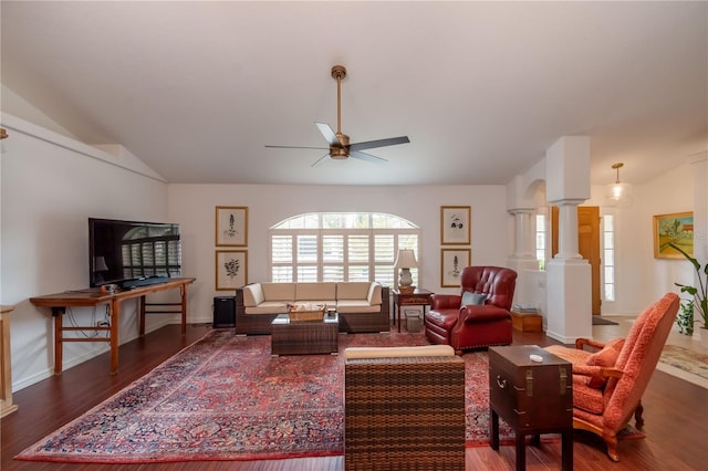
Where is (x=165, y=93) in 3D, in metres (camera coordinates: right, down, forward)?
(-2.07, -1.56, 3.60)

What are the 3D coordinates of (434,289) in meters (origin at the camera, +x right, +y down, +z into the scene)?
(1.48, 0.99, 6.08)

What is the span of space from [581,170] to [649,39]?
5.71ft

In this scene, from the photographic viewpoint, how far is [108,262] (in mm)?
3809

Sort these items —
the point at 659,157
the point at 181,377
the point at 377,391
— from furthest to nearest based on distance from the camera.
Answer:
the point at 659,157 → the point at 181,377 → the point at 377,391

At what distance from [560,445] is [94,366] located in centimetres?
460

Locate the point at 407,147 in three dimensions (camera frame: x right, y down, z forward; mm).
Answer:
(779, -1277, 4773)

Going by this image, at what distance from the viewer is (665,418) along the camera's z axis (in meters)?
2.56

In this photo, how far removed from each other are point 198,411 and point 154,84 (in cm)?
325

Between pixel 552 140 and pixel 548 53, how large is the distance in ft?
5.71

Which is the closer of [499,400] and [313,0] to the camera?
[499,400]

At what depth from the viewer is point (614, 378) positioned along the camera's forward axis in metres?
2.15

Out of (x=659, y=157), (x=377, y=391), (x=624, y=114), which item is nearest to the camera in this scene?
(x=377, y=391)

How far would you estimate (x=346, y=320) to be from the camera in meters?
4.99

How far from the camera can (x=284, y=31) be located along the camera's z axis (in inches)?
115

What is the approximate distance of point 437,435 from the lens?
6.04 ft

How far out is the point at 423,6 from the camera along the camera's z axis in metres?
2.69

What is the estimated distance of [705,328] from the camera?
4.32 m

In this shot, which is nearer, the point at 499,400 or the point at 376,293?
the point at 499,400

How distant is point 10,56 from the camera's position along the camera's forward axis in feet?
10.1

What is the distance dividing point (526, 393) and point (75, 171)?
16.3 feet

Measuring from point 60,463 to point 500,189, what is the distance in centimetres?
655

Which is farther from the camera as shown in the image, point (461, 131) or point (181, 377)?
point (461, 131)
